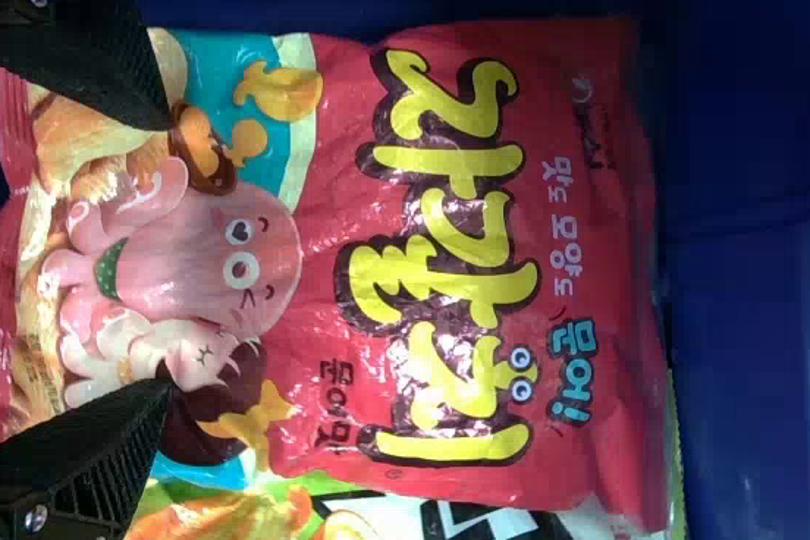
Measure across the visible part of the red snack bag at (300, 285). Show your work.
Real span ≈ 20.5 cm
Edge pixels: (19, 297), (651, 272)
Span in pixels = √((651 − 19)² + (297 − 272)²) = 632 px
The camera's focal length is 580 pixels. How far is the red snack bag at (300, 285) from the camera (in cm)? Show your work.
Depth = focal length × real span ÷ span in pixels = 580 × 20.5 ÷ 632 = 18.8 cm
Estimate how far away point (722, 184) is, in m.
0.190
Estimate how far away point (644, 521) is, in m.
0.196
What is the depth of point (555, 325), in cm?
18.5
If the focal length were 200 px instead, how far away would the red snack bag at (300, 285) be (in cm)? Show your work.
Depth = focal length × real span ÷ span in pixels = 200 × 20.5 ÷ 632 = 6.5 cm
